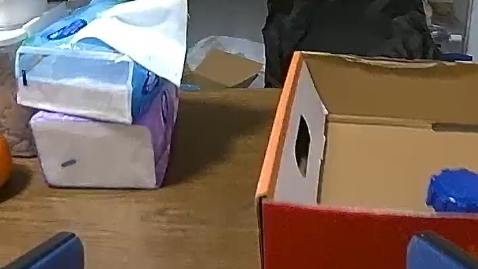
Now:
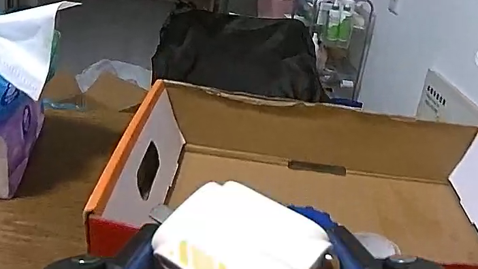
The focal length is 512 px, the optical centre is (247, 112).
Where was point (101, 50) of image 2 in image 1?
[205, 27]
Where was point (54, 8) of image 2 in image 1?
out of view
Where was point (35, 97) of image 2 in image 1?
[177, 82]
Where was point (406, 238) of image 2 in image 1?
out of view
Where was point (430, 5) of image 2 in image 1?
out of view
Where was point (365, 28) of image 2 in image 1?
out of view
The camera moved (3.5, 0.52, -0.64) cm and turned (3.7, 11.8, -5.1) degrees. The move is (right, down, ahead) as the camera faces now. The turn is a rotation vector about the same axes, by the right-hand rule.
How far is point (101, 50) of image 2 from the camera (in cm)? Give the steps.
Match in image 1: (205, 27)
Lens distortion: small
With the camera's turn undone = (205, 27) rotated by (-3.7, -11.8, 5.1) degrees = (103, 50)
Parallax in x = 103 - 101 = 2 px, too small to triangulate
Depth ≈ 303.2 cm
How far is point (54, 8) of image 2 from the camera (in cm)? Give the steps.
Match in image 1: out of view, so can't triangulate
Depth ≈ 38.4 cm
